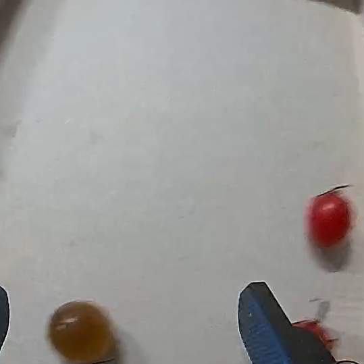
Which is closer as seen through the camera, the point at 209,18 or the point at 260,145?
the point at 260,145

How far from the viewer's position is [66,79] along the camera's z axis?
0.188 m

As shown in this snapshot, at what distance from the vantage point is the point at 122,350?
0.472ft

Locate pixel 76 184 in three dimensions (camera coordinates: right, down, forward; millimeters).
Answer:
(-44, 1, 168)

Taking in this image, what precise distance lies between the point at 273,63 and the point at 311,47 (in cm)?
2.6

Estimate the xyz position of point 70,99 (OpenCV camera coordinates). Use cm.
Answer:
(-5.0, -3.8, 18.3)

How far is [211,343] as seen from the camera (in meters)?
0.147

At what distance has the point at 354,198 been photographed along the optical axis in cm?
17.3

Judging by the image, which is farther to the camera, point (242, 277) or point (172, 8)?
point (172, 8)

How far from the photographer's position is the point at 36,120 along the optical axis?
17.8cm

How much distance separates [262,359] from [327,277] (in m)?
0.073

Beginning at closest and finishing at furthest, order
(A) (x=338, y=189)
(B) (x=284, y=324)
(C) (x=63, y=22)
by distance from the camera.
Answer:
(B) (x=284, y=324), (A) (x=338, y=189), (C) (x=63, y=22)

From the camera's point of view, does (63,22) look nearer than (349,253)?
No

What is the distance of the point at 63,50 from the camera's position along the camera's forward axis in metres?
0.194

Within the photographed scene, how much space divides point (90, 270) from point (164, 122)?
7.1 centimetres

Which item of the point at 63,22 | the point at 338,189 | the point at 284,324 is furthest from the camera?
the point at 63,22

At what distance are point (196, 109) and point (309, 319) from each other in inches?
4.00

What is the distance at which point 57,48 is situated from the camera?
19.5cm

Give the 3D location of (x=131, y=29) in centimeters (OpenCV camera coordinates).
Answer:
(-2.4, -7.8, 20.1)

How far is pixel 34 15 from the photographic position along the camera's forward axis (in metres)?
0.203

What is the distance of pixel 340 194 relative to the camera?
0.516ft

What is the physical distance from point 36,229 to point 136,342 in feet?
0.198

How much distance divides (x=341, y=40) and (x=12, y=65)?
0.572ft
